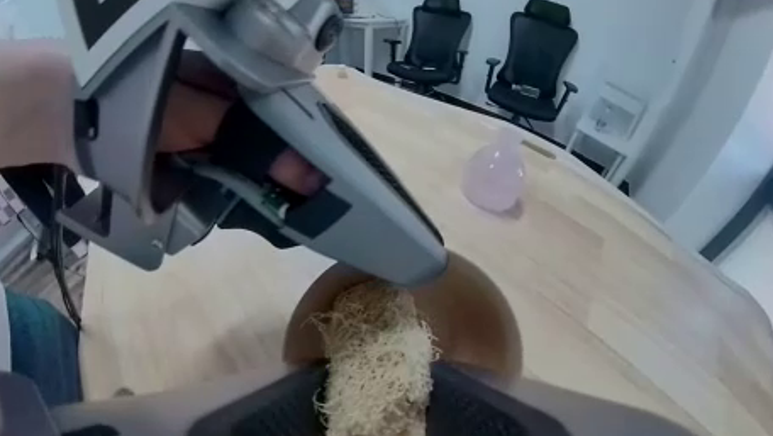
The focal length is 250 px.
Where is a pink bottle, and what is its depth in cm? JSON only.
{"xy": [494, 172], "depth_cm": 28.4}
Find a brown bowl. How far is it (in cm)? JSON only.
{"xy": [465, 331], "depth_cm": 12.6}
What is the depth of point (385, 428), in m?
0.084
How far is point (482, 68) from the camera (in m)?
1.941
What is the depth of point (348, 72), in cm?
68.6
